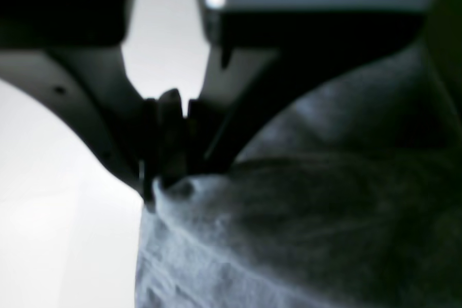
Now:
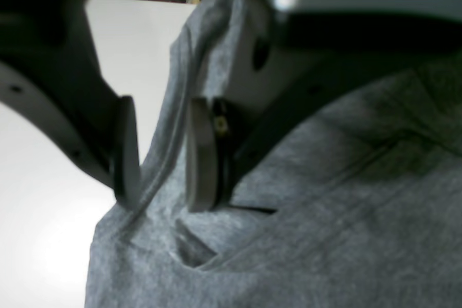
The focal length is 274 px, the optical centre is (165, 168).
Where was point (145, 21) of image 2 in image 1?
out of view
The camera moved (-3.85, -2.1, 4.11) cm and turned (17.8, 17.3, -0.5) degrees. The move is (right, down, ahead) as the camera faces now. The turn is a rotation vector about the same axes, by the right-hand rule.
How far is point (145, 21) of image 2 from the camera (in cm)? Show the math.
Same point in image 1: out of view, so can't triangulate
Depth ≈ 24.1 cm
